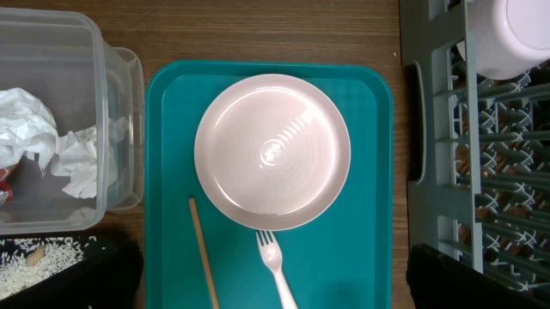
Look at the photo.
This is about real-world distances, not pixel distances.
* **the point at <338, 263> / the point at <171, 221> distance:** 21.9 cm
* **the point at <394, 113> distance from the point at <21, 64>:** 45.5 cm
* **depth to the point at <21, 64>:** 31.7 cm
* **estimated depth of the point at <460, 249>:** 29.5 cm
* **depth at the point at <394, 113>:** 37.2 cm
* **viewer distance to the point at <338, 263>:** 36.4 cm
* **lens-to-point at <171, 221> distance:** 34.0 cm
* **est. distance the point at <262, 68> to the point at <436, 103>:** 20.7 cm
